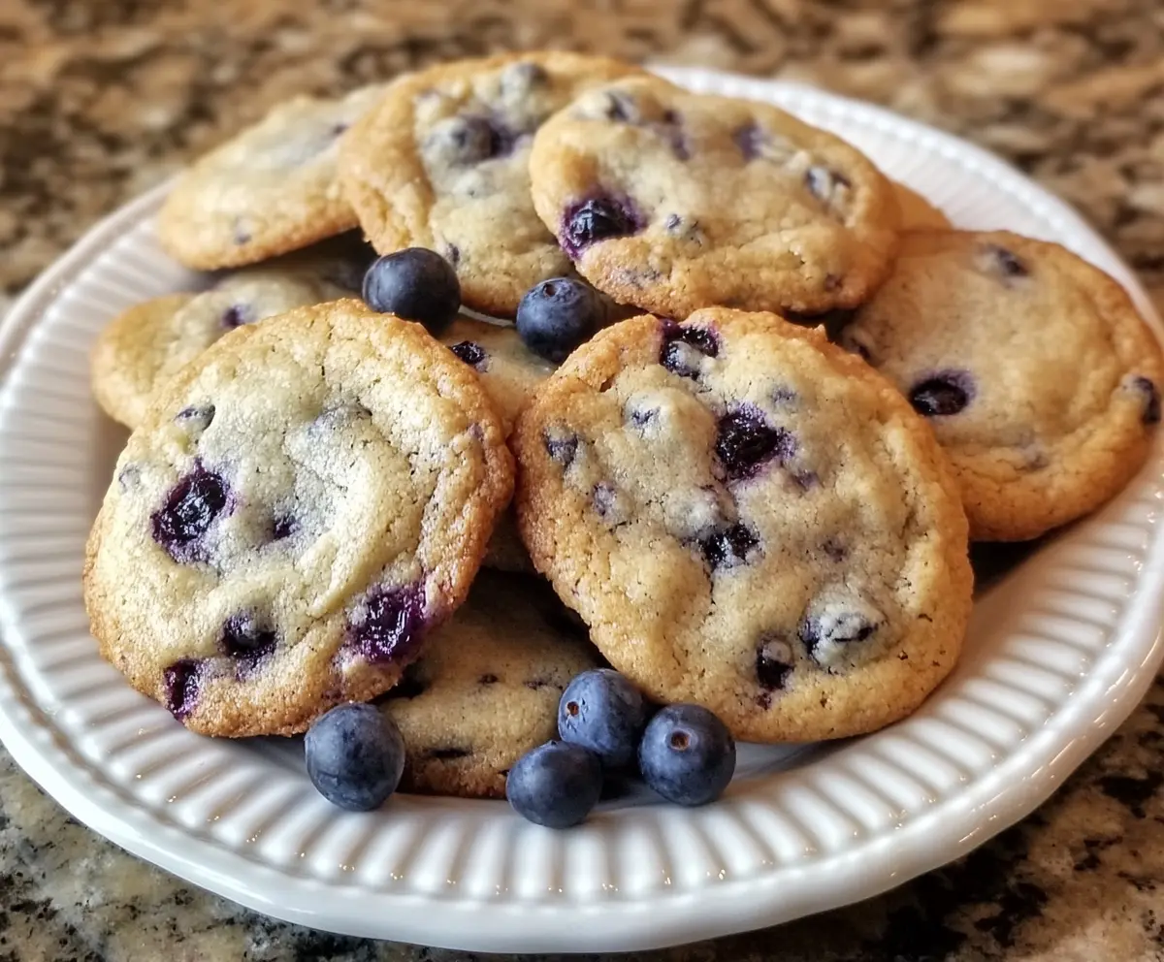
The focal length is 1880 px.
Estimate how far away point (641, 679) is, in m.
0.274
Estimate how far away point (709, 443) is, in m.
0.288
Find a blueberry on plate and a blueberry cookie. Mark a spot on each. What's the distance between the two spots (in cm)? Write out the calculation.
Blueberry on plate: pixel (354, 756), depth ~ 26.2 cm
Blueberry cookie: pixel (749, 521), depth ~ 28.3 cm
Offset in the image plane ~ 6.5 cm
Depth offset = 28.3 - 26.2 = 2.1 cm
Distance = sqrt(offset in the image plane**2 + depth offset**2) = sqrt(6.5**2 + 2.1**2) = 6.8 cm
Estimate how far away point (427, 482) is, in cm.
28.0
